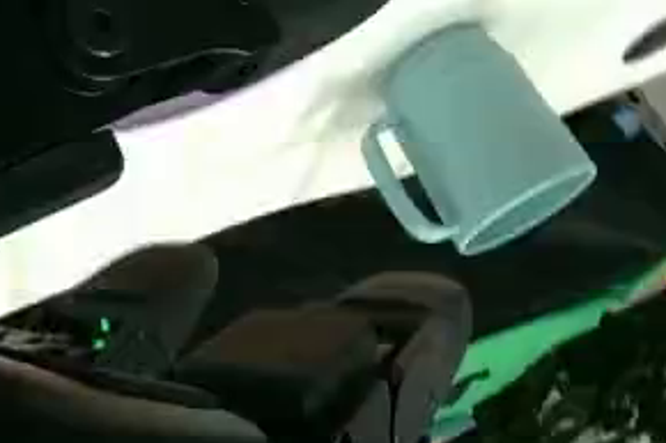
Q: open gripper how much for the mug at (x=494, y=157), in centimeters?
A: 9.1 centimeters
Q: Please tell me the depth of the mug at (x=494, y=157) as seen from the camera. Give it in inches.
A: 16.5 inches
